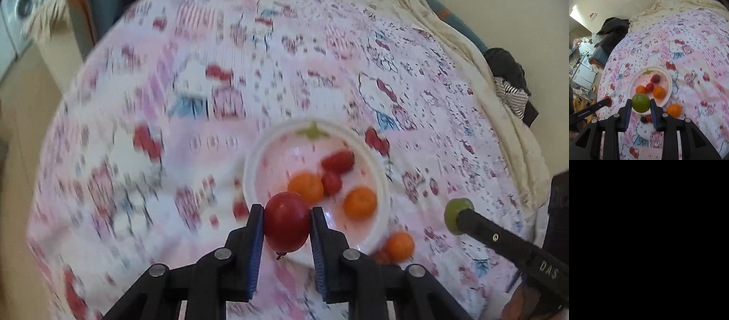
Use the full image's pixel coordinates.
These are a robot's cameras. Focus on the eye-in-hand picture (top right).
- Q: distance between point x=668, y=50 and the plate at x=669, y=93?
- That's roughly 8.3 inches.
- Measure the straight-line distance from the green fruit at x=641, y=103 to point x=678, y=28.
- The distance is about 18.8 inches.
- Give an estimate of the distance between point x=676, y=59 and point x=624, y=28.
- Best guess: 41.4 inches.
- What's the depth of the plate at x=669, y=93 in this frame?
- I'd say 9.1 inches.
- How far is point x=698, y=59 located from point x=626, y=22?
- 56.1 inches
